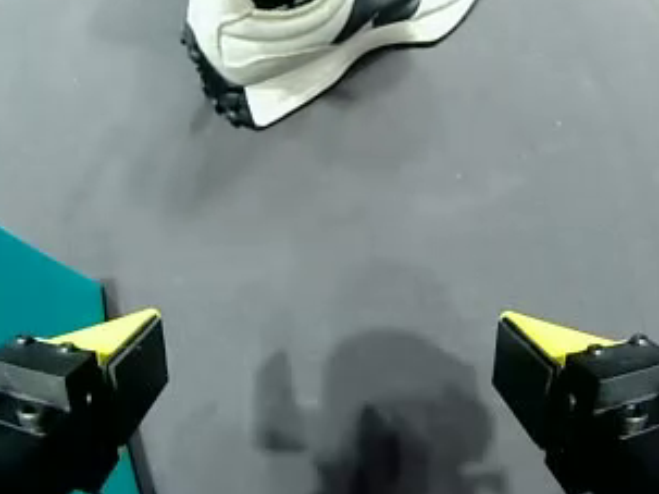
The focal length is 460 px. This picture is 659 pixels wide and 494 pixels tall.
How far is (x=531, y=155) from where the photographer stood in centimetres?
30.5

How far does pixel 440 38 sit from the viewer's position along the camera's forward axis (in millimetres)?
337

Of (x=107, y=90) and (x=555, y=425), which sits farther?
(x=107, y=90)

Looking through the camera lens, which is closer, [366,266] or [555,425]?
[555,425]

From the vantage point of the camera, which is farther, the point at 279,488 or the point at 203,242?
the point at 203,242

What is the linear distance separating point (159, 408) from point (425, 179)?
0.23 metres

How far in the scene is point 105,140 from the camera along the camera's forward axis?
1.032 ft

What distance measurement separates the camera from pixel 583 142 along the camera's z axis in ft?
1.01

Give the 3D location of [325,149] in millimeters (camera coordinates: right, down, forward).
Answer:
(-3, -67, 310)

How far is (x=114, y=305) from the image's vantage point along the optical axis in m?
0.28

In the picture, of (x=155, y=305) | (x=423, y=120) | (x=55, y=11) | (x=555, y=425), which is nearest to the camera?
(x=555, y=425)

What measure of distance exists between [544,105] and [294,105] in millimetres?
193

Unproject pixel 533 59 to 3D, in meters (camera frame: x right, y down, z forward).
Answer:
(0.170, -0.149, 0.331)

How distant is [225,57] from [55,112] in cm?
17.7

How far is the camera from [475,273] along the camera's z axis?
0.28 metres

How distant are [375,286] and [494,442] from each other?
12.5 cm

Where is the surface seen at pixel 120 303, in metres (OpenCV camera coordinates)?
(-0.136, 0.042, 0.279)

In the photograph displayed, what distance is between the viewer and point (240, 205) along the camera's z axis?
29.8 cm

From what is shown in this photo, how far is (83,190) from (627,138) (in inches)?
16.67

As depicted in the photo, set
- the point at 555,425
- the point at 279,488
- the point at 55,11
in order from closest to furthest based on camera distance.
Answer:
the point at 555,425 < the point at 279,488 < the point at 55,11

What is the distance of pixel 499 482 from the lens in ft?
0.80

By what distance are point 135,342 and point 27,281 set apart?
141mm

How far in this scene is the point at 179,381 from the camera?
26.6 cm
